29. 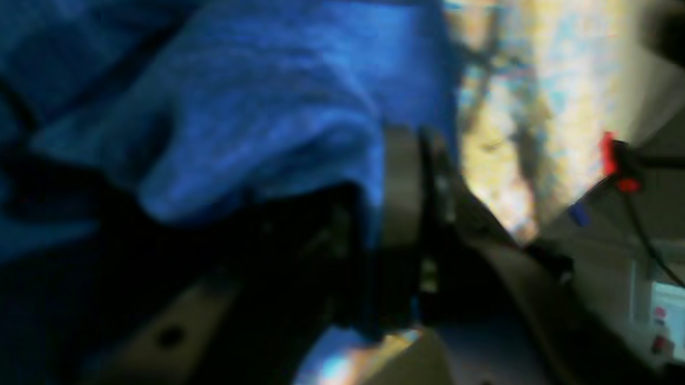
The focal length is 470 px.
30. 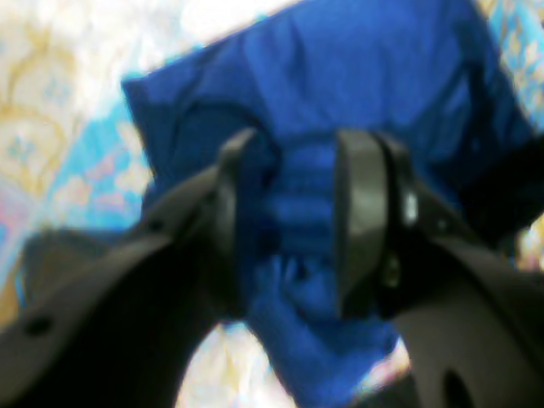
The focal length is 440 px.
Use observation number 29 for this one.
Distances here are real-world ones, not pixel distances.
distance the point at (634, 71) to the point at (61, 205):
0.75 meters.
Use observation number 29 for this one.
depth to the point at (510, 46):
0.35 meters.
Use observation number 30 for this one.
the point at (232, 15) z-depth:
0.22 meters.
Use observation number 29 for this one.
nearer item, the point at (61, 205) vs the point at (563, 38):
The point at (61, 205).
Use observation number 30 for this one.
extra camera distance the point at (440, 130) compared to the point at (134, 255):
0.16 meters.
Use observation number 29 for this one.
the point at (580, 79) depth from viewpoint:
0.49 meters.
